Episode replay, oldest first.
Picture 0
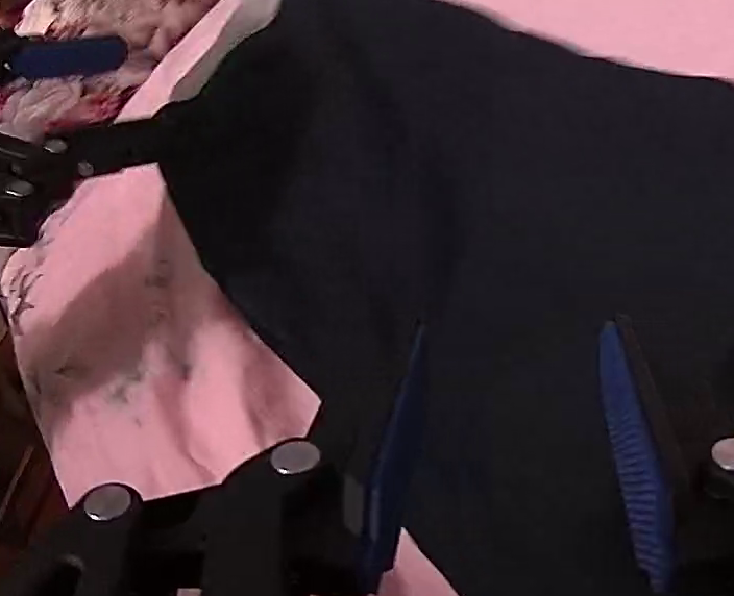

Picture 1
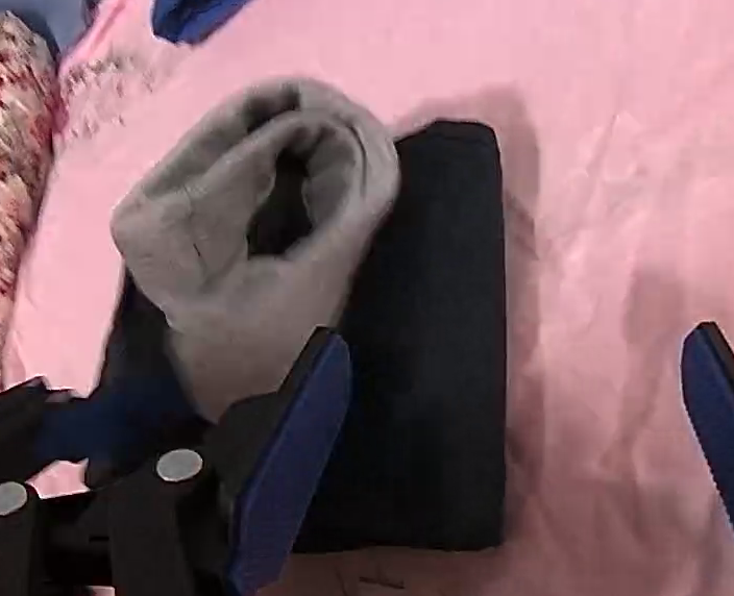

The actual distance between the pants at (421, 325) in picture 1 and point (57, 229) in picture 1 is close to 55.8 cm.
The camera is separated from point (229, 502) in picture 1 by 8.0 cm.
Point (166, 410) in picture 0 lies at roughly 26.7 cm from the camera.
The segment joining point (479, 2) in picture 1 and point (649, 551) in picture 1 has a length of 24.9 cm.
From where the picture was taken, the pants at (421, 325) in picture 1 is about 19.4 cm away.
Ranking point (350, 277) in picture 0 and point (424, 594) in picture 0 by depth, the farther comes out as point (350, 277) in picture 0.
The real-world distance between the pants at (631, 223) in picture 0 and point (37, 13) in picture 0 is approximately 43.1 cm.
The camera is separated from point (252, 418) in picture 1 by 9.7 cm.
